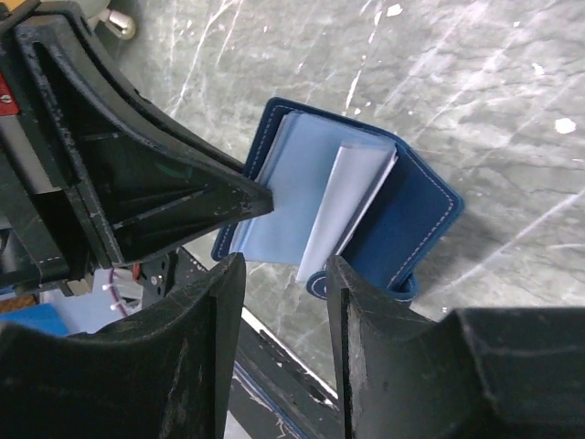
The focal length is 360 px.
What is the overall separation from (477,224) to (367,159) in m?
0.07

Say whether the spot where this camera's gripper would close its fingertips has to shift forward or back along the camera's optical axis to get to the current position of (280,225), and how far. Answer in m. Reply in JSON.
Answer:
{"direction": "forward", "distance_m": 0.053}

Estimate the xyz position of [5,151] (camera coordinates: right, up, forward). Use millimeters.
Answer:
(-93, 21, 112)

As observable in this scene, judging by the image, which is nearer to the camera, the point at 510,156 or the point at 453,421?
the point at 453,421

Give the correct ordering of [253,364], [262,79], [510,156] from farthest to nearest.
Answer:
[253,364]
[262,79]
[510,156]

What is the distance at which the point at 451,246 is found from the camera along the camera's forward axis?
8.09 inches

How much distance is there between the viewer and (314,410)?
11.37 inches

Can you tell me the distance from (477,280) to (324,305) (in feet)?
0.37

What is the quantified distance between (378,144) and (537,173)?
7.9 centimetres

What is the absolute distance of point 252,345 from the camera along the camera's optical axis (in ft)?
1.08

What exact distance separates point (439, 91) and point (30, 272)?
375mm

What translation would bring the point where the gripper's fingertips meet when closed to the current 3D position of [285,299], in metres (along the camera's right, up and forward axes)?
(-0.008, -0.051, 0.146)

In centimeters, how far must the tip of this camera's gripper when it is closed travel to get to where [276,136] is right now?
6.2

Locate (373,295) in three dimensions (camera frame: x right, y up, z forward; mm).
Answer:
(20, -21, 96)

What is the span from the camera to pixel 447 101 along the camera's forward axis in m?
0.20

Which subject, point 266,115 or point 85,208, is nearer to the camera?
point 85,208

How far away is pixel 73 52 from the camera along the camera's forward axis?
0.376ft

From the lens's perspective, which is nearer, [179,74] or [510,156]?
[510,156]

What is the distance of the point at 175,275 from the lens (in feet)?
1.30

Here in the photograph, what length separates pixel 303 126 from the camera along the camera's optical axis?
17.2cm

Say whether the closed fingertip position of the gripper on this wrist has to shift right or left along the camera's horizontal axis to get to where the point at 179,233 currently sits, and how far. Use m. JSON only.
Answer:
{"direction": "left", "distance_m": 0.054}

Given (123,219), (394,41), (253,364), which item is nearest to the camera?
(123,219)

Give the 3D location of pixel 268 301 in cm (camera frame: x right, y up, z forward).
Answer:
(-2.7, -7.3, 30.9)

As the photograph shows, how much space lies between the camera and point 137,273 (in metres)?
0.43

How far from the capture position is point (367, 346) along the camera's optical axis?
64mm

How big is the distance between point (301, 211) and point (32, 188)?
12.1cm

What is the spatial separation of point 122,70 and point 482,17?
387 mm
